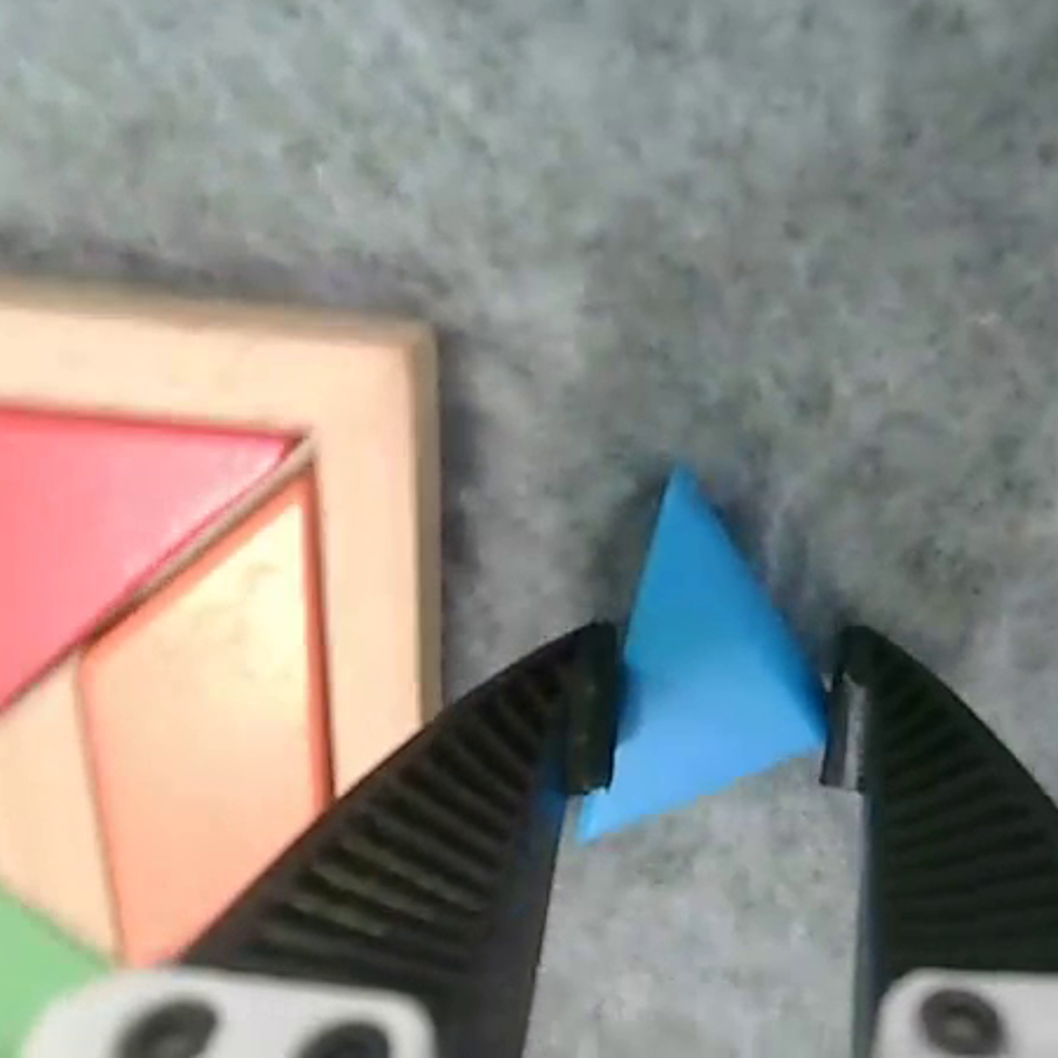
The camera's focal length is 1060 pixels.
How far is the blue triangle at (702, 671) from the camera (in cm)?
11.2
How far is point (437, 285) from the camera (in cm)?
10.4
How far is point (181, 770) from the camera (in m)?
0.119
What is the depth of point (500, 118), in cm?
9.7
